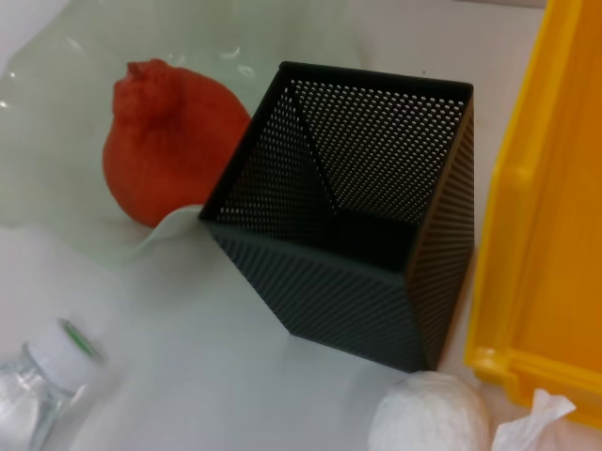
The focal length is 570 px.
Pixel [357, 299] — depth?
19 cm
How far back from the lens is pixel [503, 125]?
31 cm
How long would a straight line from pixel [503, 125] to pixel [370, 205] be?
9 cm
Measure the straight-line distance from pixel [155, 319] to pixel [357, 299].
15 cm
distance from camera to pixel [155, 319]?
30 cm
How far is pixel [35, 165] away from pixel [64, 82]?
6 cm
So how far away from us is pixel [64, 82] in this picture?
36 cm
